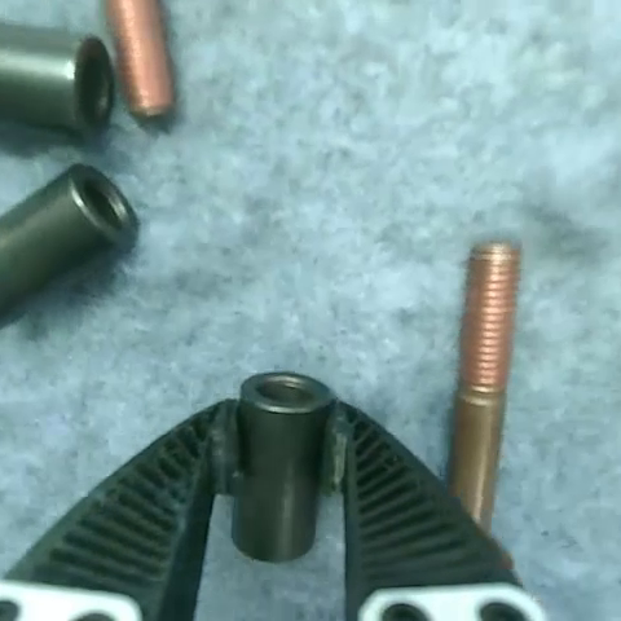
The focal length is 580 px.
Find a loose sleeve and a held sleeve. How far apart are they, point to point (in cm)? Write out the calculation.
Loose sleeve: pixel (34, 247), depth ≈ 10.2 cm
Held sleeve: pixel (278, 485), depth ≈ 11.2 cm
Difference in the image plane ≈ 6.1 cm
Depth difference = 11.2 - 10.2 = 1.0 cm
Total distance = √(difference in the image plane² + depth difference²) = √(6.1² + 1.0²) = 6.2 cm
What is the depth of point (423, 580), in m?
0.079
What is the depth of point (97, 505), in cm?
9.1
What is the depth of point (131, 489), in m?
0.095
